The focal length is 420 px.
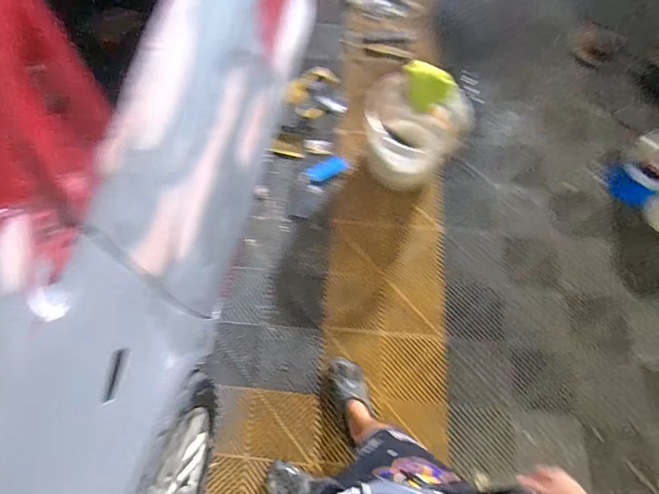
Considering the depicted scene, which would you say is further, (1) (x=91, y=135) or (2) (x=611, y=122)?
(2) (x=611, y=122)

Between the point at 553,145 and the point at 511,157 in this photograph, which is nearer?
the point at 511,157

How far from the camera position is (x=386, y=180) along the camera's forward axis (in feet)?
4.950

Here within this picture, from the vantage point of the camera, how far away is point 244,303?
1358mm

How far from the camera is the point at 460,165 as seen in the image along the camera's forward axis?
4.821 feet

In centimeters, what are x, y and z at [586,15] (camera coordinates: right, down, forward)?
(84.2, -76.6, 148.0)

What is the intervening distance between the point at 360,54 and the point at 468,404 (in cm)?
123.7

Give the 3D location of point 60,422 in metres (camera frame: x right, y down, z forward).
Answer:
(-0.322, 0.211, 0.474)

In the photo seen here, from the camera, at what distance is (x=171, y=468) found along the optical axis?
2.919 ft

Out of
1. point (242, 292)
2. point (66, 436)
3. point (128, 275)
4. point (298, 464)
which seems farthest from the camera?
point (242, 292)

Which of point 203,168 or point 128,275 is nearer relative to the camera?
point 128,275

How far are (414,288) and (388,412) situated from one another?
15.78 inches

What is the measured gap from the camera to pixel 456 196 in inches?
58.52

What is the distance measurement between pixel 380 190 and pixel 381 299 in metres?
0.386

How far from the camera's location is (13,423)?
0.423 m

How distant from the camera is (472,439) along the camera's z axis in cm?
127.1

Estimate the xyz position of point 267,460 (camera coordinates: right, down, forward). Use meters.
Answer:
(-0.182, 0.623, 1.212)

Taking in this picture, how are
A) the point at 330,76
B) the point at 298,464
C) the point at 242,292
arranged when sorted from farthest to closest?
1. the point at 330,76
2. the point at 242,292
3. the point at 298,464

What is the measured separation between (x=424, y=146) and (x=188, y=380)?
106.3 cm

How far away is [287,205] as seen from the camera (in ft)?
4.935

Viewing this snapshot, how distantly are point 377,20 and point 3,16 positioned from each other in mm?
1532

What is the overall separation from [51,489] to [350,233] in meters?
1.112

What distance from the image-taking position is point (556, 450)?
1.226 metres
